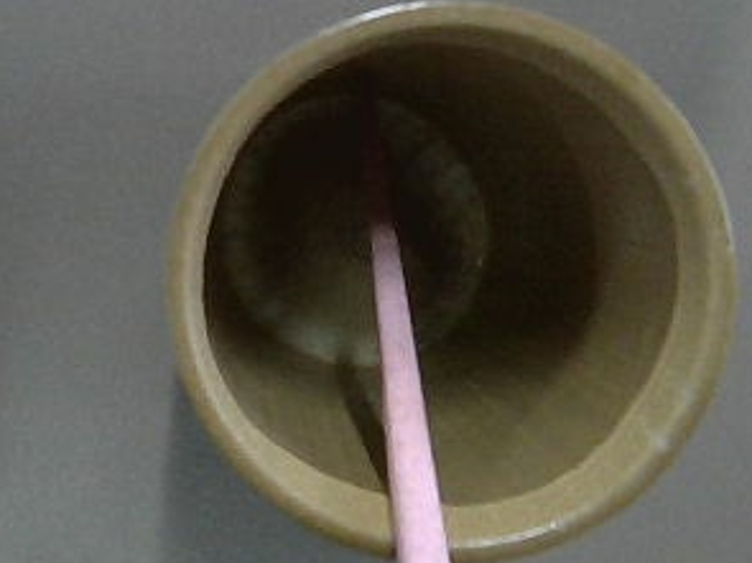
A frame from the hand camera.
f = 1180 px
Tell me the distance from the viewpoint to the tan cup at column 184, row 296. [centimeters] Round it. 17 cm
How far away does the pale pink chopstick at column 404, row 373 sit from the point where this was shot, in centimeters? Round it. 20 cm
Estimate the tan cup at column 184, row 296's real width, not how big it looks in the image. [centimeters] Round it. 8 cm
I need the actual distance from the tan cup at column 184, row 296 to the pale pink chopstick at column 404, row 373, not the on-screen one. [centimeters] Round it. 4 cm
